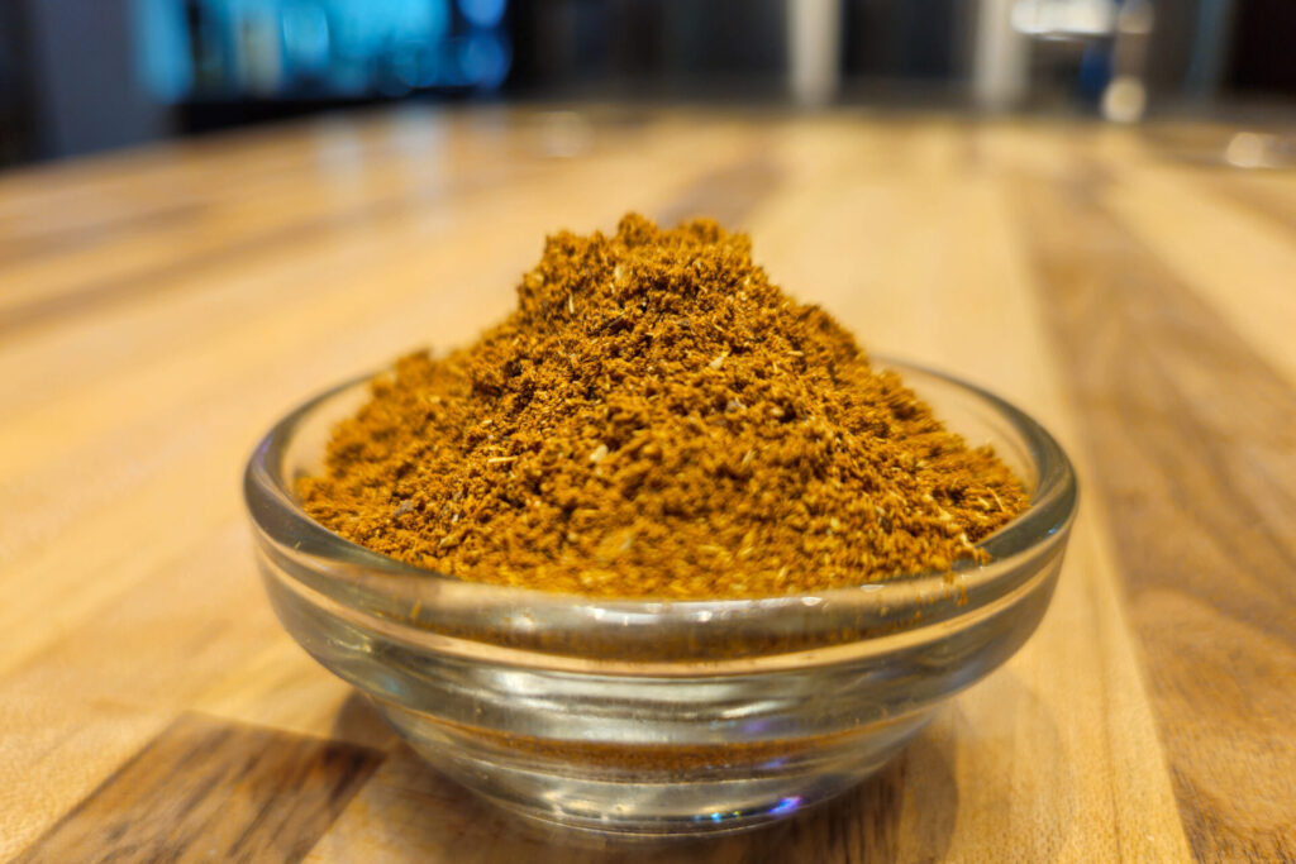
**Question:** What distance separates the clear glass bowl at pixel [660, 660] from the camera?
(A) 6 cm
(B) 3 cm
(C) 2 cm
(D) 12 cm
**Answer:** D

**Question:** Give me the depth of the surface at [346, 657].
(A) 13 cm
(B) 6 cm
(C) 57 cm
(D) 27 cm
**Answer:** A

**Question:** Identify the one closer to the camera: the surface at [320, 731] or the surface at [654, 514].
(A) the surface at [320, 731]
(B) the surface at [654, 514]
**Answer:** B

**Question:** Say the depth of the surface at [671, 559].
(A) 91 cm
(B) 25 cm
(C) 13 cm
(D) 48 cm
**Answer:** C

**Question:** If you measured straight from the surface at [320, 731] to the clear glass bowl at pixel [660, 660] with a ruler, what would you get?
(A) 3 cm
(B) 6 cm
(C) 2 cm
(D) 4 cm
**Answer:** B

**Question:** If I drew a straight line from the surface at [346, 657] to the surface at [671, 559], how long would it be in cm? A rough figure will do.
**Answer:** 3 cm

